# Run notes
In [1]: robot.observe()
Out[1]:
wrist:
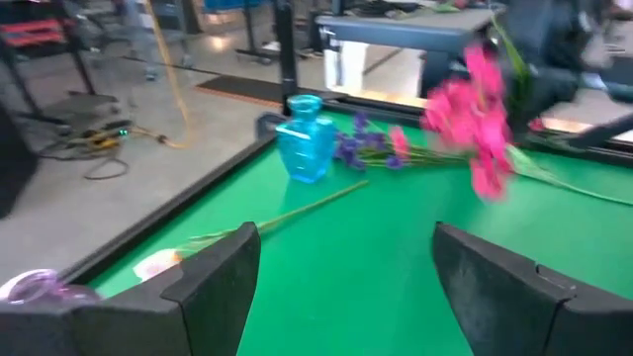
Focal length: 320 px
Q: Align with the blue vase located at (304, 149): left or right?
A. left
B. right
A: A
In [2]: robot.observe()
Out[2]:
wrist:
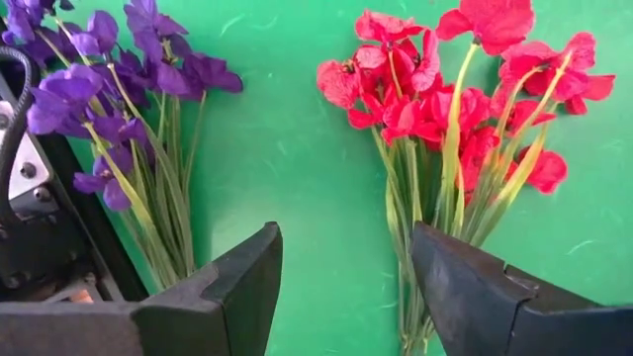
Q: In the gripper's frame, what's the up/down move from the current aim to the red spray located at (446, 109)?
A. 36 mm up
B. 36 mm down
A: A
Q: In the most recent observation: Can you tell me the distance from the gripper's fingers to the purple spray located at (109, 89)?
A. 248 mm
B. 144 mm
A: B
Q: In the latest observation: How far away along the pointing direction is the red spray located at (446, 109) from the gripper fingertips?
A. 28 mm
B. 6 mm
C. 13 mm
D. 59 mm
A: D
